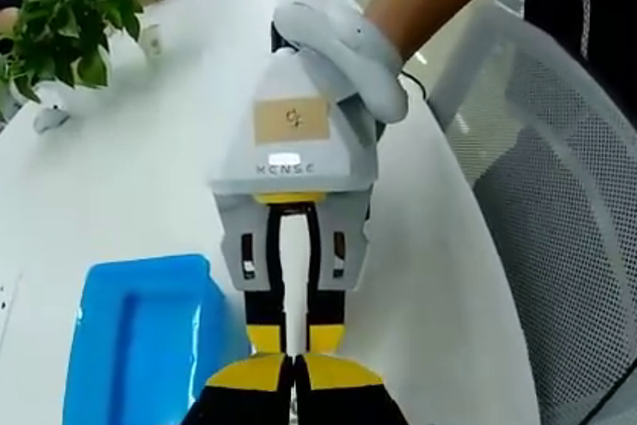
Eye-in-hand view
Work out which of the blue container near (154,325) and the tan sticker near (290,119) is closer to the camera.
The tan sticker.
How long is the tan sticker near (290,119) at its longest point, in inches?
Roughly 0.9 in.
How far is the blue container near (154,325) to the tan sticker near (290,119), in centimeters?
Roughly 23.8 cm.
